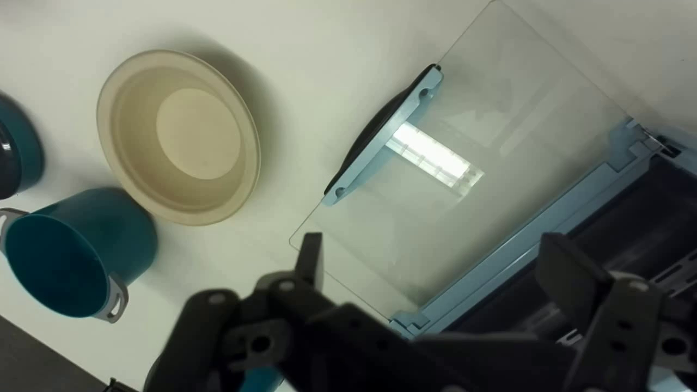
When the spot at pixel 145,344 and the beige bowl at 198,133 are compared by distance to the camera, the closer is the beige bowl at 198,133.
